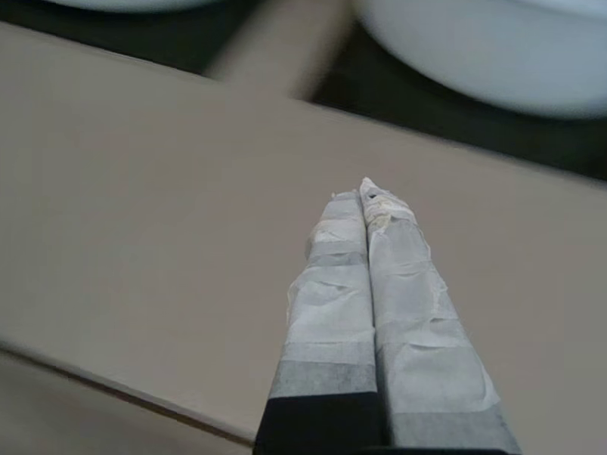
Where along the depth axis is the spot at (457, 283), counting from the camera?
Roughly 324mm.
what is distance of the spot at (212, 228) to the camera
Roughly 349mm.
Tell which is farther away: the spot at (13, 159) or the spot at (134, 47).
The spot at (134, 47).
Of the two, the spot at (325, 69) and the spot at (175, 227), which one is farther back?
The spot at (325, 69).
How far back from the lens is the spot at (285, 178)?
Roughly 377mm.
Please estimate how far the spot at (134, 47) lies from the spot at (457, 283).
Roughly 365mm.
